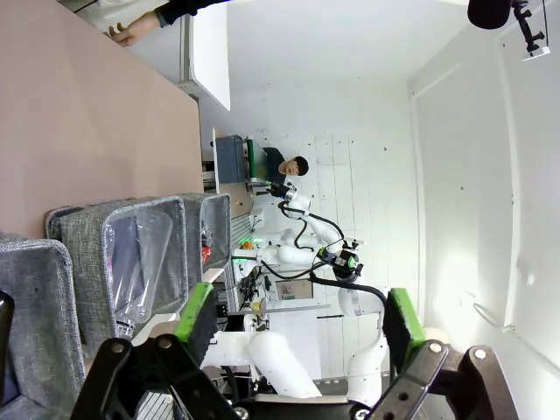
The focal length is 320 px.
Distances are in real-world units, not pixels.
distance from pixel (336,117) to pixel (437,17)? approx. 1.92 metres
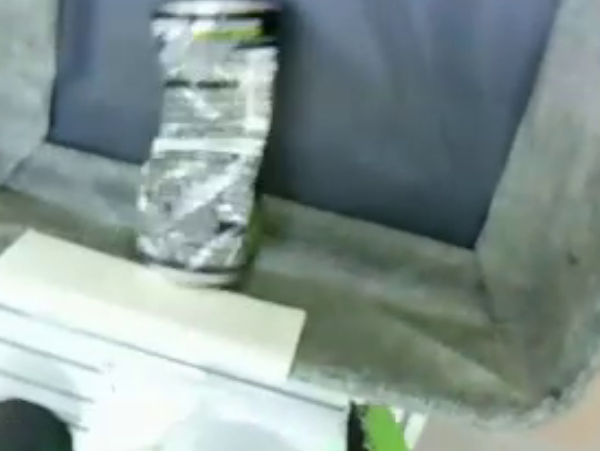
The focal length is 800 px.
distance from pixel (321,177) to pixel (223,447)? approx. 0.28 metres
